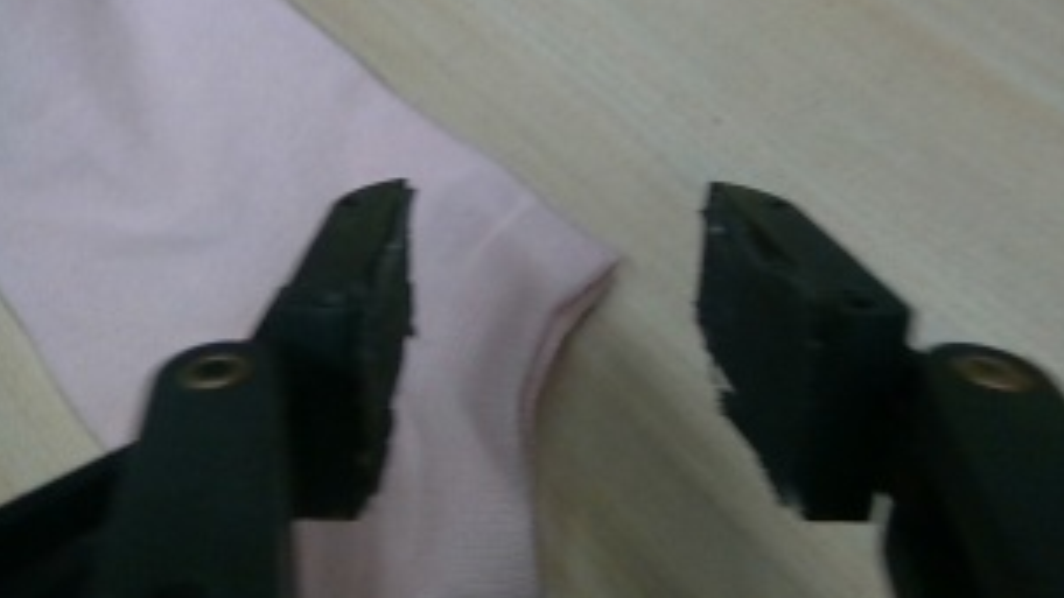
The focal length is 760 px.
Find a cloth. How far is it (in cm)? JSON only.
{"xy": [155, 124], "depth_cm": 15.3}
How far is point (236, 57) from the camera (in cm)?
15.6
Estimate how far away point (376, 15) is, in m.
0.157
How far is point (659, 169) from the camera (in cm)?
13.8
